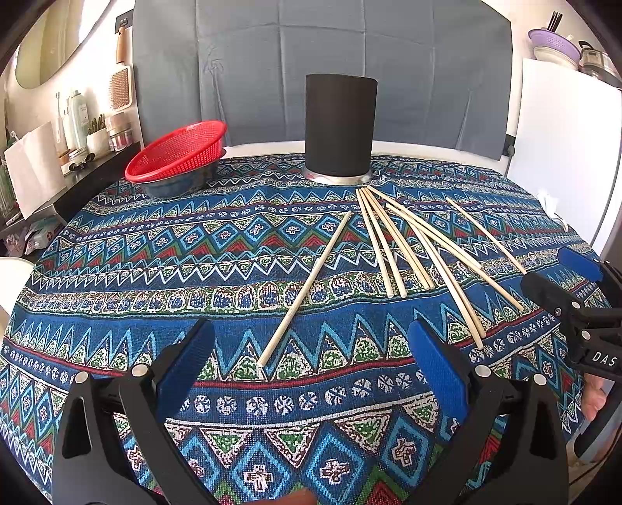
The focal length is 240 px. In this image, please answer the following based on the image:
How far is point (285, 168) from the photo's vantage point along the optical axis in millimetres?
405

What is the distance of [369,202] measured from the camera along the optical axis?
29.7 centimetres

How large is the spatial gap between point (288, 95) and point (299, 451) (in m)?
0.623

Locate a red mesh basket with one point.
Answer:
(179,148)

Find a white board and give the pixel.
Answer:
[564, 156]

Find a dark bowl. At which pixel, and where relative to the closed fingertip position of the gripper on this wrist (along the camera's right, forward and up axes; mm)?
(183, 185), offset (-181, 168, 131)

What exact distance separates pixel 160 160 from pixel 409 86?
24.72 inches

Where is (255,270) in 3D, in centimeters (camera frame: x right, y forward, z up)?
(-4.6, 19.6, -1.4)

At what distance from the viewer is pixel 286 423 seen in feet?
0.338

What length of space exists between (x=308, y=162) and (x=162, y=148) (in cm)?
28.0

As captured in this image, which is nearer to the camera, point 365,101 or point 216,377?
point 216,377

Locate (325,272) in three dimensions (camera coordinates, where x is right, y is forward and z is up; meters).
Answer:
(0.012, 0.195, -0.016)

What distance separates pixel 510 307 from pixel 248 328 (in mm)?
225

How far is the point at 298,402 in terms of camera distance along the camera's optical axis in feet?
0.371

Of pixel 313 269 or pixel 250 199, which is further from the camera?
pixel 250 199

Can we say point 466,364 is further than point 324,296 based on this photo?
No

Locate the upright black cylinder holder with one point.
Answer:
(340, 125)

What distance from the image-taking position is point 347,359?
13.3 cm

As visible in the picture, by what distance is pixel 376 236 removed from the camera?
0.239 metres

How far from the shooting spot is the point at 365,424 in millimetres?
99

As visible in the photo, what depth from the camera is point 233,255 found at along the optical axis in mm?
213
